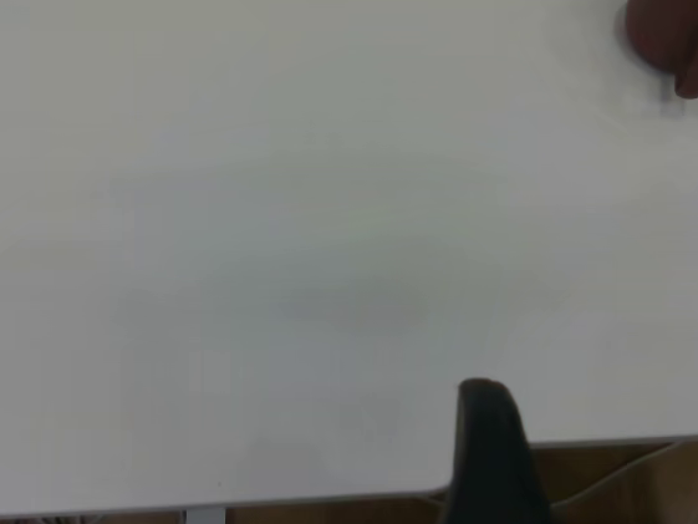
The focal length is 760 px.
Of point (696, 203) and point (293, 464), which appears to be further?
point (696, 203)

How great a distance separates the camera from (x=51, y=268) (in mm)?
515

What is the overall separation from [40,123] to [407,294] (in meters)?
0.298

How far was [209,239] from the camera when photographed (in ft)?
1.715

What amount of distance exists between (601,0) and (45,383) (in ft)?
1.639

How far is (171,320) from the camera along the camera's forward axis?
49.8 cm

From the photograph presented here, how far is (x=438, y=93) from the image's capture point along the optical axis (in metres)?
0.573

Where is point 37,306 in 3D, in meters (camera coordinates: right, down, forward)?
(-0.203, 0.029, 0.504)

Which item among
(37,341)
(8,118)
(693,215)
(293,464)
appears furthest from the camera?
(8,118)

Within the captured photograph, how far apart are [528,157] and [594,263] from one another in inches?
3.61

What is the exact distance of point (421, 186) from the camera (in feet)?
1.768

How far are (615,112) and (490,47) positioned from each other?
0.106m

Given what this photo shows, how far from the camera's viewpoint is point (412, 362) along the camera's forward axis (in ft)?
1.587

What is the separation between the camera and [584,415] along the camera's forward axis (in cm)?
46.8

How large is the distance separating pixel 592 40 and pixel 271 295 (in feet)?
1.053

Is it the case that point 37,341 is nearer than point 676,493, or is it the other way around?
point 37,341

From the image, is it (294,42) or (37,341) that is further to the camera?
(294,42)

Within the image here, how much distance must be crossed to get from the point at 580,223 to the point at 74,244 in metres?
0.346

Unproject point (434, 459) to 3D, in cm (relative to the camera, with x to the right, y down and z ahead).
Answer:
(1.1, 2.6, 10.0)

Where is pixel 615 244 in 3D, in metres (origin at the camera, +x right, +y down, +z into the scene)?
(0.180, -0.012, 0.517)

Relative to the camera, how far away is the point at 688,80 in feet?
1.760

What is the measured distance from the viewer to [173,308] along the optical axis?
50.2 centimetres

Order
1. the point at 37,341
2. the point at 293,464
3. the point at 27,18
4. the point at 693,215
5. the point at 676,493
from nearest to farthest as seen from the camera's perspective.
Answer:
the point at 293,464 → the point at 37,341 → the point at 693,215 → the point at 27,18 → the point at 676,493
